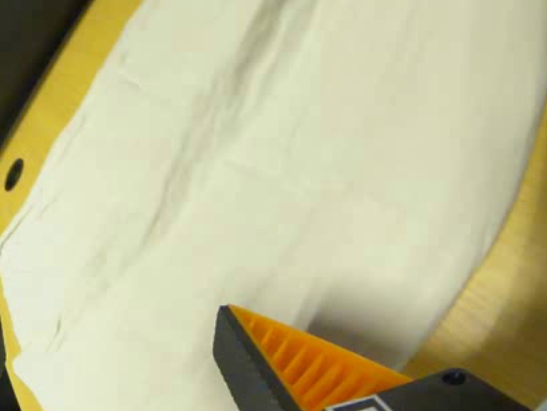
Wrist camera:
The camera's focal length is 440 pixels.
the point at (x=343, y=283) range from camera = 20.2cm
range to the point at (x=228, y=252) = 25.0cm
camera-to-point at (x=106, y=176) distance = 37.2cm
